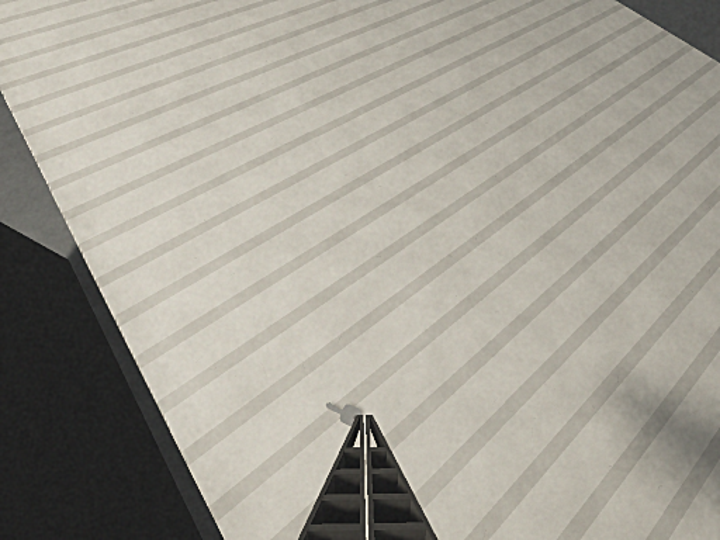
If you measured from the camera, would the spot at <446, 34> or the spot at <222, 163> be closer?
Answer: The spot at <222, 163>.
The spot at <121, 352> and the key located at <345, 412>: which one is nearer to the camera?
Answer: The key located at <345, 412>.
The spot at <547, 277> is how far from the camera? Measure in centimeters.
Answer: 43.5 cm.
What's the distance to the spot at <169, 325> from the camera position? Measure in centimeters.
Answer: 37.4 cm.
How far does the spot at <177, 338> lie from the point of view of this shot? Measure in centimeters.
Answer: 36.8 cm.
